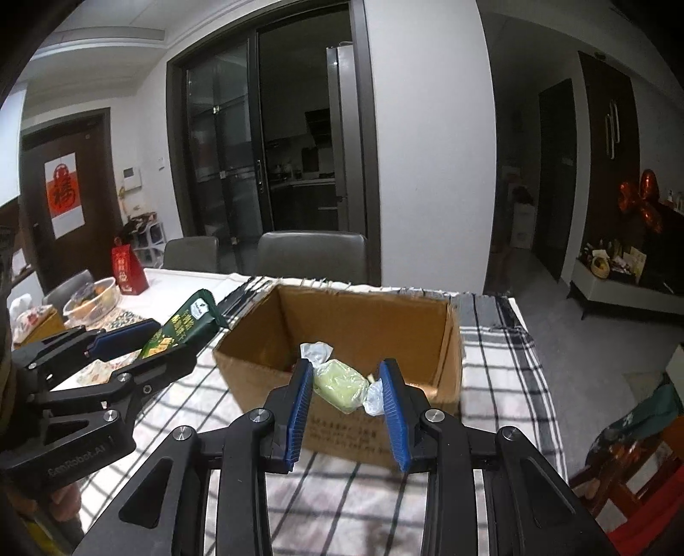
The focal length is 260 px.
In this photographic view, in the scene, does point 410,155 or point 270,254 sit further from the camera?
point 410,155

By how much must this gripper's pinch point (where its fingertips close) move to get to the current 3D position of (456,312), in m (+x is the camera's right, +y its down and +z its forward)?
(0.119, -0.018, 0.140)

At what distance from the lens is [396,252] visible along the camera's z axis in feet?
4.58

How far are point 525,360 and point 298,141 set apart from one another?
3888 millimetres

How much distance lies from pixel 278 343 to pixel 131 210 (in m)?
2.36

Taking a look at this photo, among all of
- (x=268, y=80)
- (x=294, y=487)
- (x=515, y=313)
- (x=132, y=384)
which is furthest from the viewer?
(x=268, y=80)

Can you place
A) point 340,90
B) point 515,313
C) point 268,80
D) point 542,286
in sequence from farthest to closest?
1. point 268,80
2. point 542,286
3. point 340,90
4. point 515,313

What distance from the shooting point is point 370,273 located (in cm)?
150.6

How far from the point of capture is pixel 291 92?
2794 mm

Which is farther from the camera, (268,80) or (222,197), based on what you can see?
(268,80)

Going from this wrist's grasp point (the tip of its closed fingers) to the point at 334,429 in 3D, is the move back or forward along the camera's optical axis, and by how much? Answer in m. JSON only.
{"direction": "forward", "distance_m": 0.099}

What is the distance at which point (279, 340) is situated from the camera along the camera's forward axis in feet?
1.20

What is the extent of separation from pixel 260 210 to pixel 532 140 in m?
3.21

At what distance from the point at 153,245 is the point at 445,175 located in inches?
86.11

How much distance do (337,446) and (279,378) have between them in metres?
0.11

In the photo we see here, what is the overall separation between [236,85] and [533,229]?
344.6 centimetres

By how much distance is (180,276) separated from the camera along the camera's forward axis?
0.84 meters

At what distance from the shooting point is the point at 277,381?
0.696 ft

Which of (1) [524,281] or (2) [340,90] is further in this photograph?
(1) [524,281]

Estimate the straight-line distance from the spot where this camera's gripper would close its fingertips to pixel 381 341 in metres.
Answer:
0.22

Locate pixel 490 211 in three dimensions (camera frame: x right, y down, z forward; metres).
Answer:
(0.719, -0.412, 1.127)

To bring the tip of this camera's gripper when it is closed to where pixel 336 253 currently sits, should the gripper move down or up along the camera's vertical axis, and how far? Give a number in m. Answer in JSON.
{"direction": "up", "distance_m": 0.149}

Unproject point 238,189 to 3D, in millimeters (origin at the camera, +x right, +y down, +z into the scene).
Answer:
(-737, -724, 1604)

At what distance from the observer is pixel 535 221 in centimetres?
258.6

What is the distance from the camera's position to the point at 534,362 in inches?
14.31

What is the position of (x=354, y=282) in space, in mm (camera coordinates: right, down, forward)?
(22, -33, 704)

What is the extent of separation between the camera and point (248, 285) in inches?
28.19
